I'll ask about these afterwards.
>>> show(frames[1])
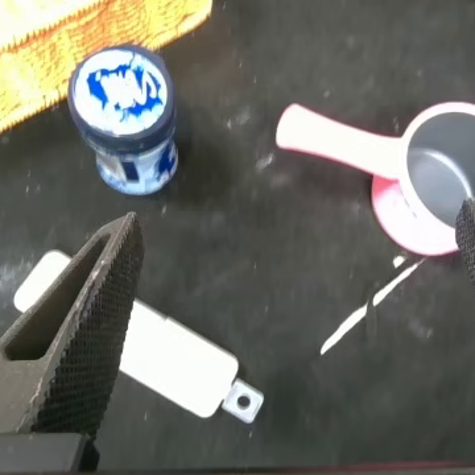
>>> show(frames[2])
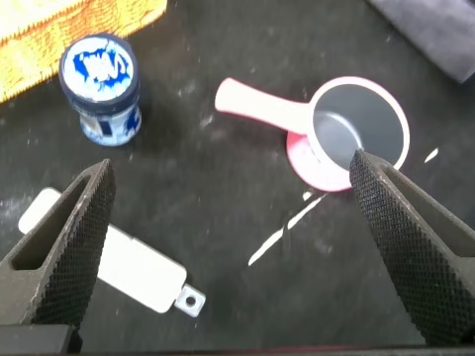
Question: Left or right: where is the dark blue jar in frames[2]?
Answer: left

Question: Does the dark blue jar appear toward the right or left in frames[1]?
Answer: left

